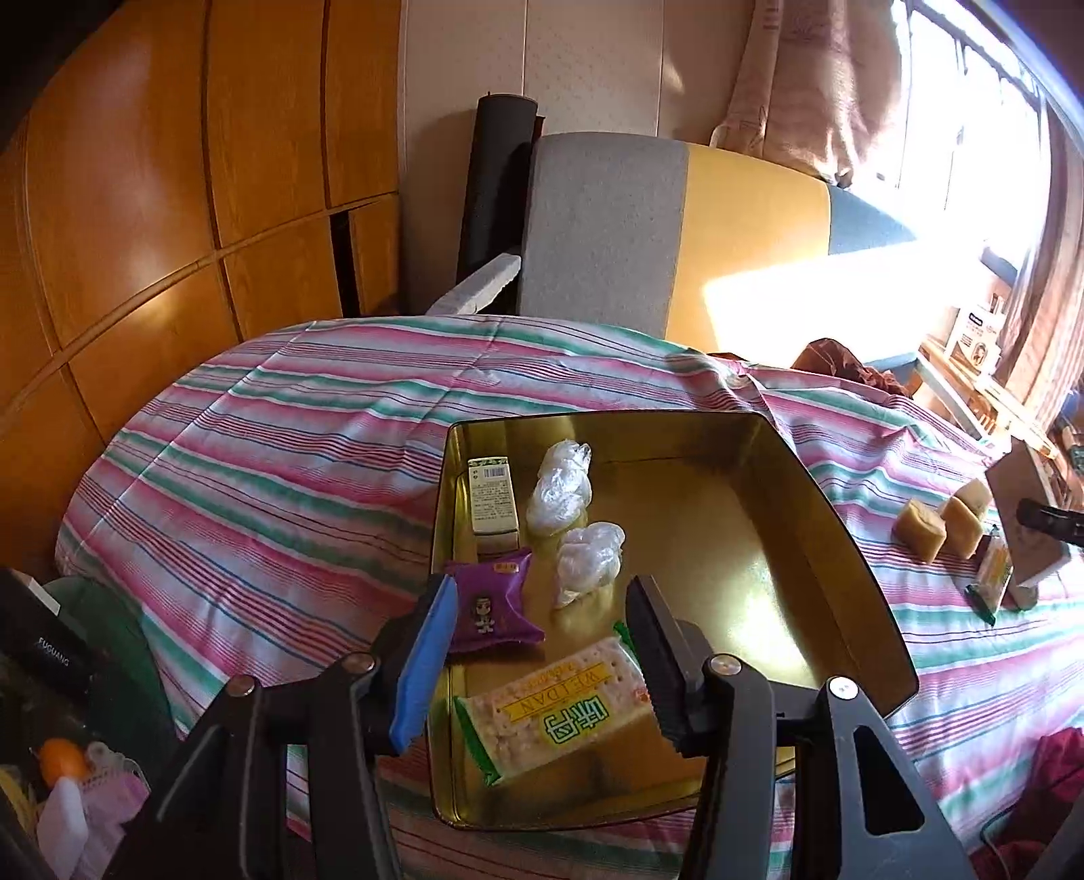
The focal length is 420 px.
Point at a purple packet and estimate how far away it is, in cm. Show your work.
Location: (491, 587)
Endpoints: (486, 560), (497, 644)
Apparent span = sqrt((497 - 486)**2 + (644 - 560)**2) = 85 px
Physical span ~ 5.0 cm
Distance from the camera = focal length * physical span / apparent span = 420 * 5.0 / 85 = 24.7 cm
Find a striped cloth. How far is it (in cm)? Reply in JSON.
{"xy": [265, 499], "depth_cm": 31.6}
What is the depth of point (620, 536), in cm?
26.7
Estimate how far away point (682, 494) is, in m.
0.335
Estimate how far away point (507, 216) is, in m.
0.946
